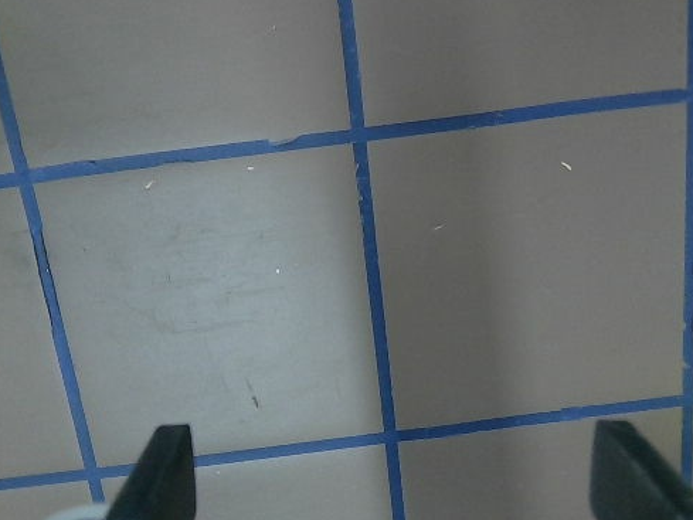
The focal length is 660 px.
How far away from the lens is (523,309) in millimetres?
504

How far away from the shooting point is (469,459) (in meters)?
0.53

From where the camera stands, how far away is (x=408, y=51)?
1.501ft

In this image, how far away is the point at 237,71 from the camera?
45.7 cm

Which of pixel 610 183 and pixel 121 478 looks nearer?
pixel 610 183

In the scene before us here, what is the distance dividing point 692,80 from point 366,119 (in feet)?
0.76

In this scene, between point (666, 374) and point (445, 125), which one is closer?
point (445, 125)

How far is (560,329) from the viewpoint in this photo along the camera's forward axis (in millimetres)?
508

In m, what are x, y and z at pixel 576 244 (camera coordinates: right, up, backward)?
(0.171, 0.012, -0.493)

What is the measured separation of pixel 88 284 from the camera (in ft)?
1.60

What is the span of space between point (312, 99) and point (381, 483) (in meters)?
0.31

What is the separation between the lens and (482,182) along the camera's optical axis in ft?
1.57

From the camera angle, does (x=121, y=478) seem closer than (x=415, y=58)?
No

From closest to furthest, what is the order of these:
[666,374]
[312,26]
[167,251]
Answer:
1. [312,26]
2. [167,251]
3. [666,374]

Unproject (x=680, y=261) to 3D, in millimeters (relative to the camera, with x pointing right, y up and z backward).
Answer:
(252, -1, -499)

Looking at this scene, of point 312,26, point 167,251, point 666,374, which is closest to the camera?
point 312,26

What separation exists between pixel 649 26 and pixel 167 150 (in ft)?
1.13

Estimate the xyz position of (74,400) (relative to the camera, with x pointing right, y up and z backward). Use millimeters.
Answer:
(-209, -108, -507)

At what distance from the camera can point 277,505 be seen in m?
0.53

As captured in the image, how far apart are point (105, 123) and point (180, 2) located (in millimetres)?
97

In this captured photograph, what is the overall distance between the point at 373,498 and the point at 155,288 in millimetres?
243

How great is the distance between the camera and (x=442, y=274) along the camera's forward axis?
49.5 cm

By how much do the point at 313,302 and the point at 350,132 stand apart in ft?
0.42
